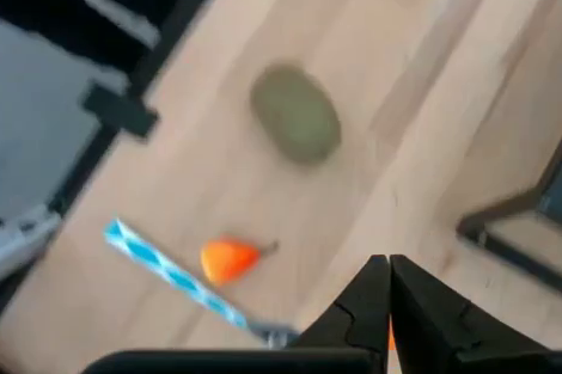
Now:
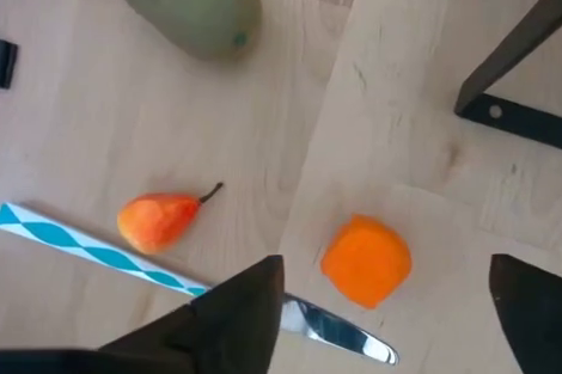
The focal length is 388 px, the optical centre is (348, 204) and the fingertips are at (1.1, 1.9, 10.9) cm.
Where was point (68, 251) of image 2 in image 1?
[150, 268]
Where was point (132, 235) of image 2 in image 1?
[208, 268]
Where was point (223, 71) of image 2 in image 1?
[300, 169]
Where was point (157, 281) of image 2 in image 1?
[209, 307]
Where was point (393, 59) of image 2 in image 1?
[419, 189]
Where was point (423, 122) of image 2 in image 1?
[432, 234]
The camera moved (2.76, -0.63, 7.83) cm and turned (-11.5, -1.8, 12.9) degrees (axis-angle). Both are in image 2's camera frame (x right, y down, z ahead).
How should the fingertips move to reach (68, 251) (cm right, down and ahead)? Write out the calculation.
Same point in image 1: (150, 268)
Lens distortion: small
Without the rotation = (150, 268) rotated by (11.5, 1.8, -12.9) degrees = (179, 229)
Disparity in x = 179 - 68 = 111 px
Pixels from centre = 179 - 348 = -169 px
Depth = (focal length * move right - pixels from centre * move ahead) / disparity = (388 * 2.76 - (-169) * 7.83) / 111 = (1070.88 - (-1323.27)) / 111 = 2394.15 / 111 = 21.6 cm
Right of the camera: about -15.8 cm
Down from the camera: about 2.6 cm
From the fingertips = (right, down, depth) - fingertips = (-15.8, 2.6, 21.6) - (1.1, 1.9, 10.9) = (-16.9, 0.7, 10.7) cm
Would the fingertips close on that exact spot? no
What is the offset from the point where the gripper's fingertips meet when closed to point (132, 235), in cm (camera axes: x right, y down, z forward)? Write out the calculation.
Same point in image 1: (208, 268)
Lens distortion: small
Without the rotation = (208, 268) rotated by (11.5, 1.8, -12.9) degrees = (233, 217)
Disparity in x = 233 - 132 = 101 px
Pixels from centre = 233 - 348 = -115 px
Depth = (focal length * move right - pixels from centre * move ahead) / disparity = (388 * 2.76 - (-115) * 7.83) / 101 = (1070.88 - (-900.45)) / 101 = 1971.33 / 101 = 19.5 cm
Right of the camera: about -11.0 cm
Down from the camera: about 1.6 cm
From the fingertips = (right, down, depth) - fingertips = (-11.0, 1.6, 19.5) - (1.1, 1.9, 10.9) = (-12.1, -0.3, 8.6) cm
Would the fingertips close on that exact spot? no
